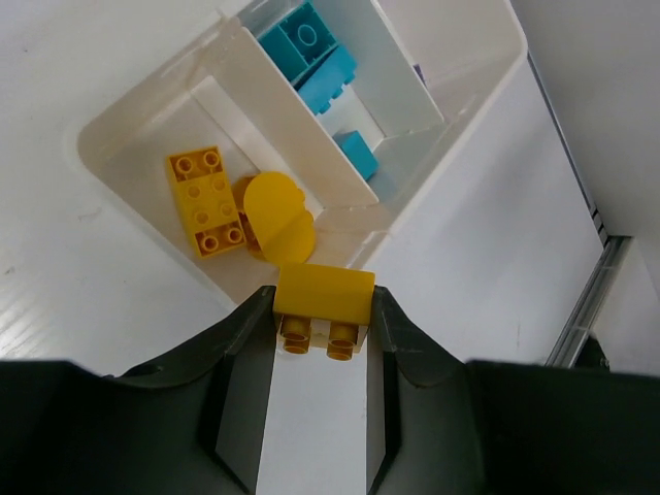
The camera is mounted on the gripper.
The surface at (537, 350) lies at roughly 49.0 cm from the camera.
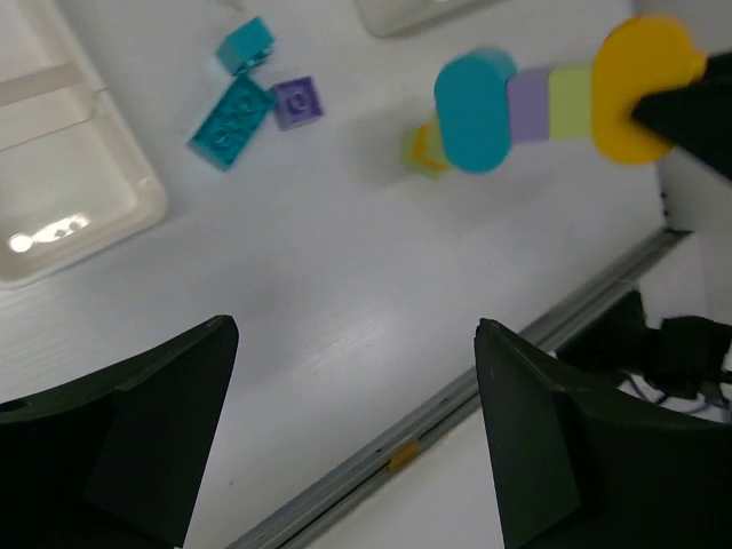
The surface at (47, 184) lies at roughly 27.5 cm from the camera.
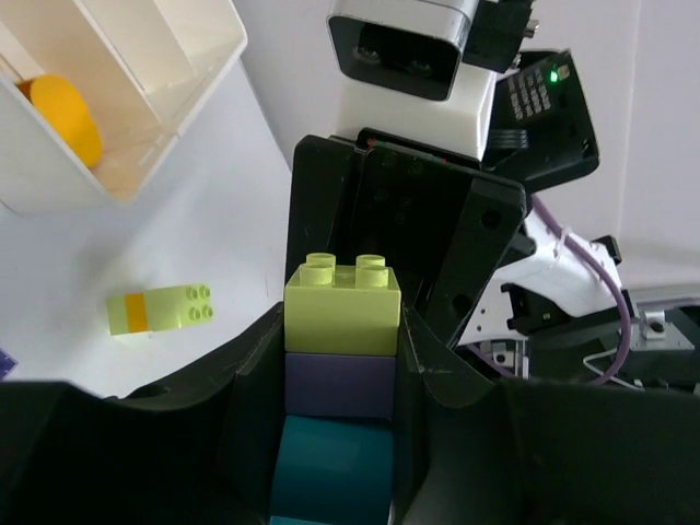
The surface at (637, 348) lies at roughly 86.3 cm from the camera.
